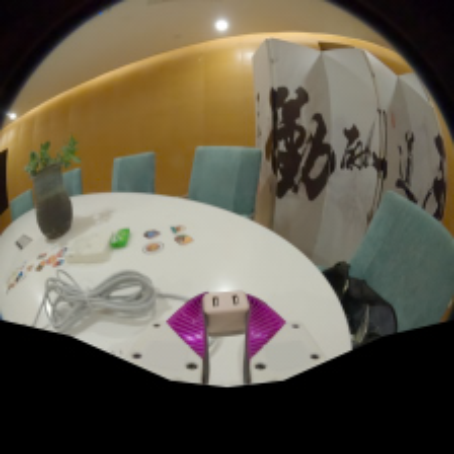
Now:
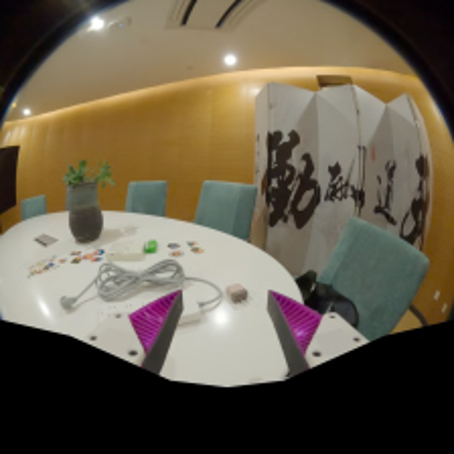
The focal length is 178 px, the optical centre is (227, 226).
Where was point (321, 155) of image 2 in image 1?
[334, 117]
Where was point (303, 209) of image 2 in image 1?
[315, 178]
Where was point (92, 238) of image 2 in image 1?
[60, 232]
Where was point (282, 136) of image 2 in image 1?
[288, 93]
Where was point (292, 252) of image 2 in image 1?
[304, 227]
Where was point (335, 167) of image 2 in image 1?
[352, 130]
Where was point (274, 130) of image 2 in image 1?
[278, 86]
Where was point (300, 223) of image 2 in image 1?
[313, 194]
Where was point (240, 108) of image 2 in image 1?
[235, 72]
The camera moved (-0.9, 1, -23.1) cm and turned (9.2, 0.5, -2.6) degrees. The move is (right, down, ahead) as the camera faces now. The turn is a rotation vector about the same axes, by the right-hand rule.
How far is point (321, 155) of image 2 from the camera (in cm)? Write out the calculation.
Match in image 1: (334, 117)
Lens distortion: too large to triangulate
Estimated depth ~ 118.7 cm
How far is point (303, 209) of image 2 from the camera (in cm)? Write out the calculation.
Match in image 1: (315, 178)
Lens distortion: too large to triangulate
Estimated depth ~ 136.2 cm
